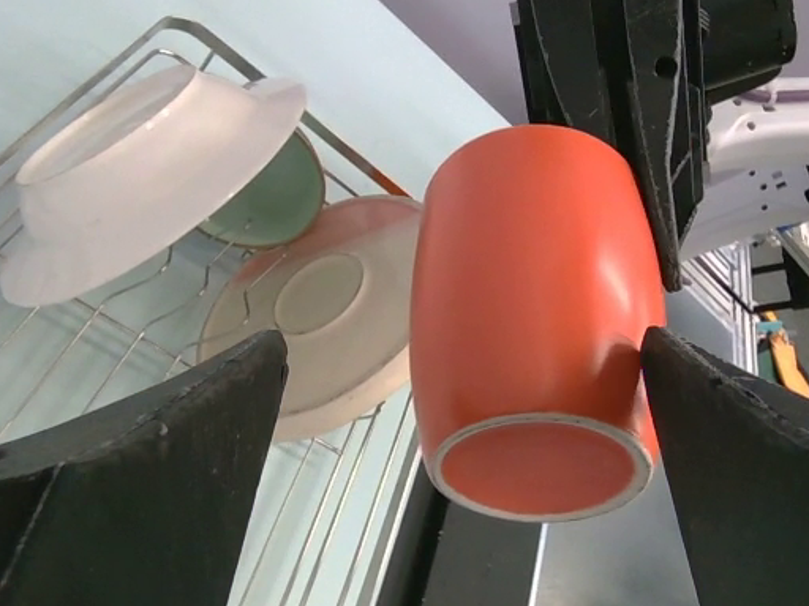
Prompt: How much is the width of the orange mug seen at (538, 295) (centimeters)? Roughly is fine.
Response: 7 centimeters.

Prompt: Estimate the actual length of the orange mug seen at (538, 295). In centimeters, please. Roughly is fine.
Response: 12 centimeters.

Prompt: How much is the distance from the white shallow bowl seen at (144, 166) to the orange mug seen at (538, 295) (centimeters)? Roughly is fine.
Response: 25 centimeters.

